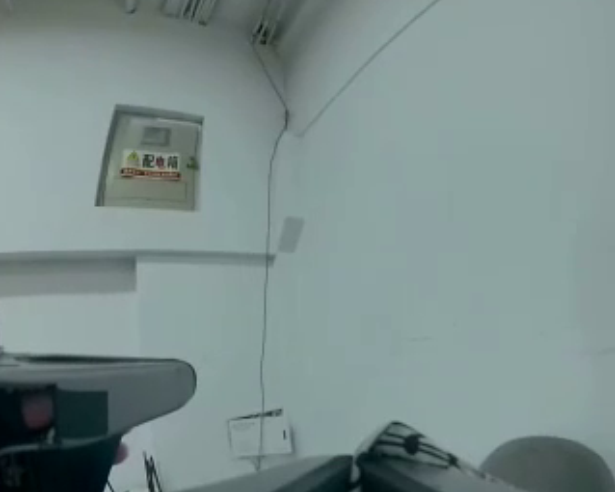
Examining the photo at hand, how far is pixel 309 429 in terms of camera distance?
1291 mm

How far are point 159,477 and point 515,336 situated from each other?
149.4 cm

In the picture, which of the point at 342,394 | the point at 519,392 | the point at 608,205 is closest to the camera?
the point at 608,205

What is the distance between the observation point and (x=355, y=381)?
3.385 feet

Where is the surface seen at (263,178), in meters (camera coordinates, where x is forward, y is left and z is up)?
(1.650, 0.245, 0.373)

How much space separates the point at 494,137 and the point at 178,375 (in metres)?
0.841

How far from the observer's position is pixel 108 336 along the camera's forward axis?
119.8cm

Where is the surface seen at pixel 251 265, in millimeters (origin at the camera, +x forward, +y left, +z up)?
(1513, 288, -94)

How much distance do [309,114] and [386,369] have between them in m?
1.343

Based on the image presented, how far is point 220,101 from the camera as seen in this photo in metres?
1.692

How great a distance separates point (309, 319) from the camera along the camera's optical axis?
1366mm

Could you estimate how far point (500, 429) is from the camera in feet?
1.727

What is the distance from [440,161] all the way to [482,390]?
0.662 metres

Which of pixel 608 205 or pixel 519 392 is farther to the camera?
pixel 519 392

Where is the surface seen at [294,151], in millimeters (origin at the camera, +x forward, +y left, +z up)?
(1679, 81, 534)

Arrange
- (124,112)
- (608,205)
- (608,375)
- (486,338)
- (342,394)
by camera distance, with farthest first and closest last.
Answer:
1. (124,112)
2. (342,394)
3. (486,338)
4. (608,205)
5. (608,375)

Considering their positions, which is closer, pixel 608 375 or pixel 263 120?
pixel 608 375

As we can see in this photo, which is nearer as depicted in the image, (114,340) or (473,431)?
(473,431)

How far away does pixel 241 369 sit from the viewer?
4.353 ft

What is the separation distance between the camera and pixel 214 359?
1291mm

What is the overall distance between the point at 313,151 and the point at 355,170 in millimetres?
408

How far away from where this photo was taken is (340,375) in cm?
112.2

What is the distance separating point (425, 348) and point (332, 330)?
0.488m
